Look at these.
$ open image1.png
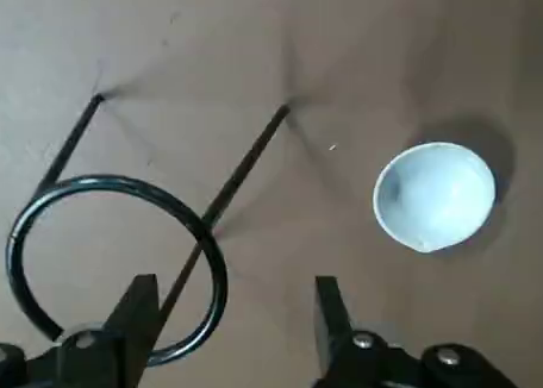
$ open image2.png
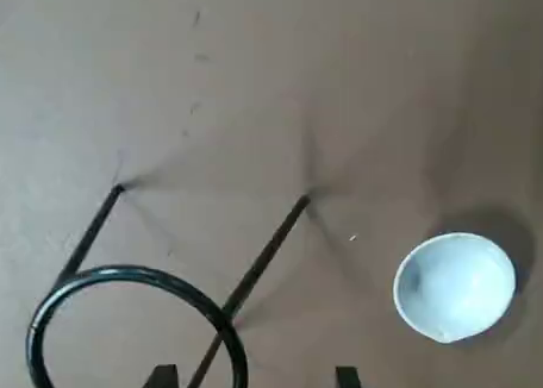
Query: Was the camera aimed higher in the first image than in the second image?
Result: no
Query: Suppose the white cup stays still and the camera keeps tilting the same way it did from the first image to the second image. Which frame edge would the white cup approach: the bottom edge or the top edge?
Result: the bottom edge
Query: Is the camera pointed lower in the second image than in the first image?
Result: no
